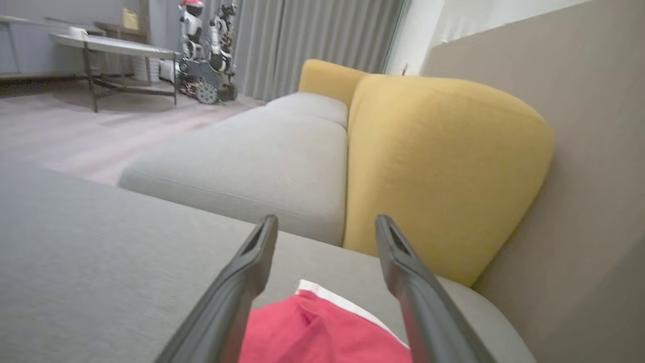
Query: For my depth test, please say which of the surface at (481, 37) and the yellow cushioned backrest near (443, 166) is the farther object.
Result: I'd go with the surface at (481, 37).
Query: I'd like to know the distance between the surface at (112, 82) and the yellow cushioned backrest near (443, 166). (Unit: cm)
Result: Roughly 297.8 cm.
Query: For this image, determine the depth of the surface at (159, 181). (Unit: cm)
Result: Somewhere near 56.2 cm.
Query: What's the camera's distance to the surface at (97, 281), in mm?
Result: The depth is 259 mm.
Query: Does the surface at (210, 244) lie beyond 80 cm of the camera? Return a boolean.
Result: False
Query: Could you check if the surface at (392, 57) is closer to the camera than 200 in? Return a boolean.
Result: True
